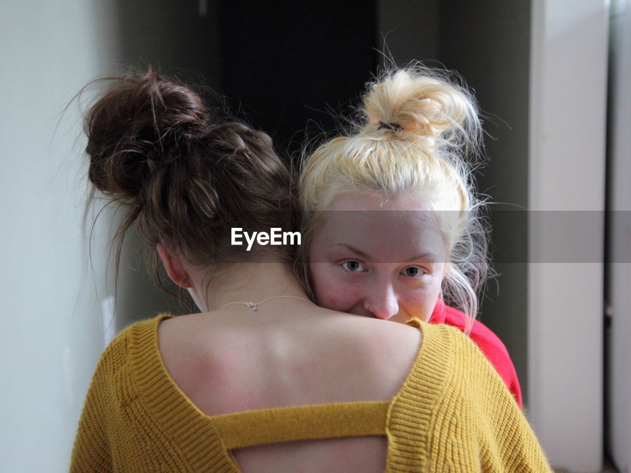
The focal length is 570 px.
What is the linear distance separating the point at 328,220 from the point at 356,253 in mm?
75

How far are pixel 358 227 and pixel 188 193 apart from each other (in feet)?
0.78

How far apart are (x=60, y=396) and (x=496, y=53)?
1.20 m

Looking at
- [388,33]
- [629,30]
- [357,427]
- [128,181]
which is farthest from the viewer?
[388,33]

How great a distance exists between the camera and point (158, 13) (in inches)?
50.2

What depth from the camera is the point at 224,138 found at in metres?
0.79

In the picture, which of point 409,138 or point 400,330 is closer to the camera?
point 400,330

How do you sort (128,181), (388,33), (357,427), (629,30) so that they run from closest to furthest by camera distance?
1. (357,427)
2. (128,181)
3. (629,30)
4. (388,33)

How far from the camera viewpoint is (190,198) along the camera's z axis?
743 millimetres

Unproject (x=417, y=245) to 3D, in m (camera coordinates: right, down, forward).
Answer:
(0.14, 0.01, 0.80)

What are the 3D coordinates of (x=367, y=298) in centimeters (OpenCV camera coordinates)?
(7, 9, 81)

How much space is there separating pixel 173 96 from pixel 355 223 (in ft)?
1.06

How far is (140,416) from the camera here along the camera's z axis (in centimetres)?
60

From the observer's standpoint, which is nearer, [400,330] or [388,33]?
[400,330]

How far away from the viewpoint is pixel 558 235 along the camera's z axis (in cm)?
116

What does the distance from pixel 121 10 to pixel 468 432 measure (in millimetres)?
1063

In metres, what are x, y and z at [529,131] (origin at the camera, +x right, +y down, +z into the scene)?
(0.44, -0.22, 1.18)

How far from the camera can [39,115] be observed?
952 millimetres

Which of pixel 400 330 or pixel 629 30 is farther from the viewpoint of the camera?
pixel 629 30

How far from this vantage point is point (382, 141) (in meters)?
0.89

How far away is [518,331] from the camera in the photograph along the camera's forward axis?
1326 millimetres

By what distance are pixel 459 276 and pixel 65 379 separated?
0.75 metres

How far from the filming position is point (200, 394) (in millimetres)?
586
